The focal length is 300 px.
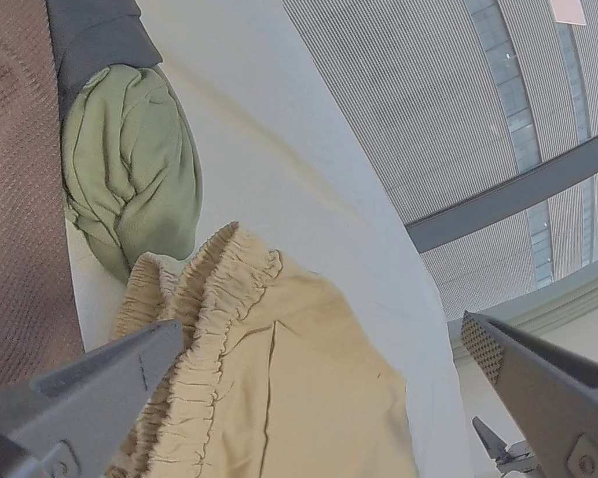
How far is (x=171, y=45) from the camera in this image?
0.23m

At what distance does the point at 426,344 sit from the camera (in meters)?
0.79

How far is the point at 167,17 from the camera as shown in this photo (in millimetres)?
232

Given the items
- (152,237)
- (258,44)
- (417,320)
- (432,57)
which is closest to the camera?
(152,237)

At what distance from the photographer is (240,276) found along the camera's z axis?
0.13m

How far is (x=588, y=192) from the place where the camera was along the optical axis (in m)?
1.15

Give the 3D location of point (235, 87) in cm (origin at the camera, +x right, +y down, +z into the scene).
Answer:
(-7.8, -17.8, 32.3)

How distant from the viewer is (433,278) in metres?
1.57

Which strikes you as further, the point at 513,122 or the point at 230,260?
the point at 513,122

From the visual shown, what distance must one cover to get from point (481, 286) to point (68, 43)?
1935mm

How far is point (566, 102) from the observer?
0.95 m

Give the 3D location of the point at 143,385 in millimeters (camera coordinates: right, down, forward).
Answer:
(-44, 43, 79)

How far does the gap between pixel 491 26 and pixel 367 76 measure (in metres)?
0.55

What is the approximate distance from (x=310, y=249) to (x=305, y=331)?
163 millimetres

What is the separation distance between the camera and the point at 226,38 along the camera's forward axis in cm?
33.9

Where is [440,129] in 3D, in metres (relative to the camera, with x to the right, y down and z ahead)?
(0.600, -0.446, 1.125)

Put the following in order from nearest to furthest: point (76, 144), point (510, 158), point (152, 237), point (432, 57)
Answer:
point (76, 144), point (152, 237), point (432, 57), point (510, 158)

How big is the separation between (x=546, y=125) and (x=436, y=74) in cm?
61.4

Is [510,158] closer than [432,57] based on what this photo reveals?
No

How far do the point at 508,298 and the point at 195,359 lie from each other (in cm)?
207.7

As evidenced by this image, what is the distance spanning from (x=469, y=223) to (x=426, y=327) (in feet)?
2.21

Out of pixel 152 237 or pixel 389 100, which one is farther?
pixel 389 100

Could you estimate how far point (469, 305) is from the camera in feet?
5.58
